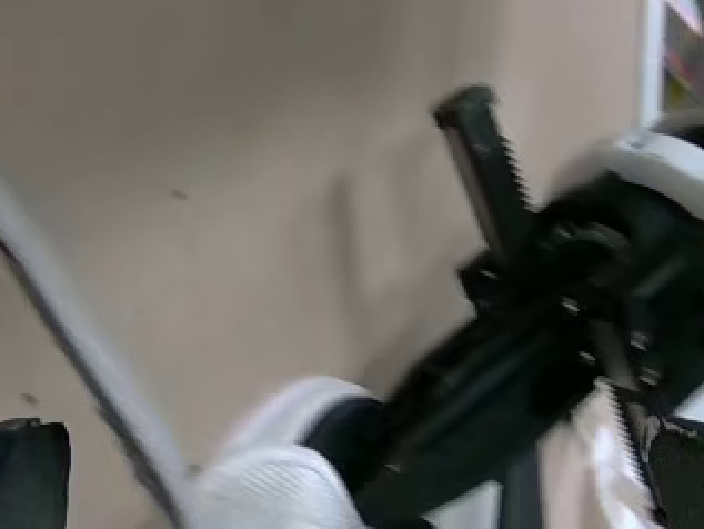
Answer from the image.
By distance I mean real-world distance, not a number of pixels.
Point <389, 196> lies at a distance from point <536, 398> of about 70 mm.
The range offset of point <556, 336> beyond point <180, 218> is 44 mm.
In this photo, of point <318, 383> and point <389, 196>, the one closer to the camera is point <318, 383>.
